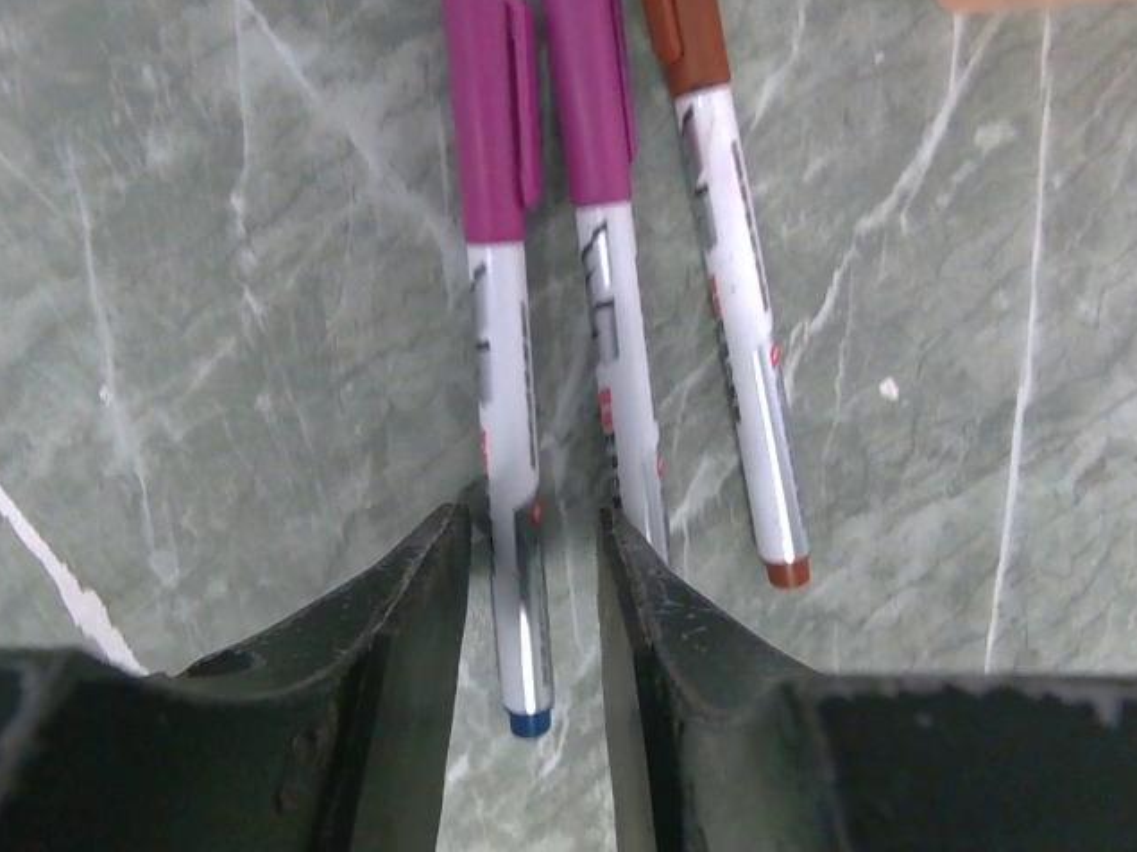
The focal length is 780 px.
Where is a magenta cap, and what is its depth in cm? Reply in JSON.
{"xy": [493, 221], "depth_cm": 12.9}
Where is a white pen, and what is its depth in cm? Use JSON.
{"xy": [672, 36], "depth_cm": 12.8}
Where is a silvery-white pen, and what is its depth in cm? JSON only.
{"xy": [498, 153], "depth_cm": 12.6}
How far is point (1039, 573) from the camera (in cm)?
18.7
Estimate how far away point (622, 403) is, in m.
0.143
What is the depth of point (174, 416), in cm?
13.8
